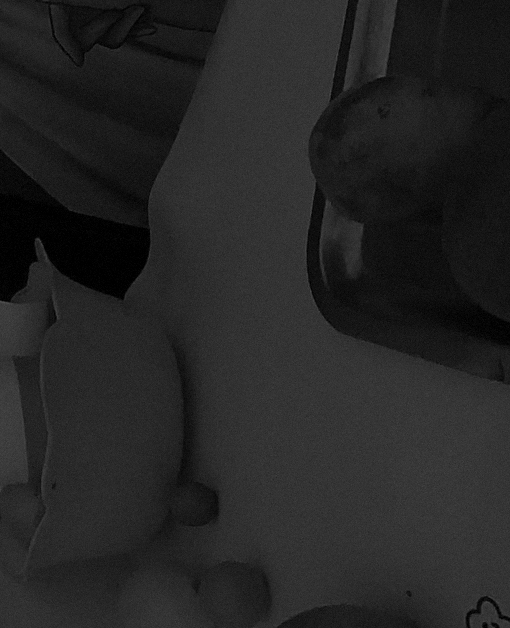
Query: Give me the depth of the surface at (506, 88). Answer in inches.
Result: 7.8
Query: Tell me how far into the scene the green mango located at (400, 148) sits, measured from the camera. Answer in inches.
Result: 7.3
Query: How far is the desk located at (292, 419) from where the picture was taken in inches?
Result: 11.8
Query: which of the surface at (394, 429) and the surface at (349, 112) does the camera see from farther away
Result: surface at (394, 429)
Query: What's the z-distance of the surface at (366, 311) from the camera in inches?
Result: 9.6
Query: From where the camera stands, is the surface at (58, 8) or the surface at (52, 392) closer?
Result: surface at (52, 392)
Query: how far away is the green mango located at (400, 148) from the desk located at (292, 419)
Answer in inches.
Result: 6.0
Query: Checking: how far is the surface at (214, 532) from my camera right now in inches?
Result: 14.1
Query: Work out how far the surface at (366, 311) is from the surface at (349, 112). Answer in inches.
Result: 3.2
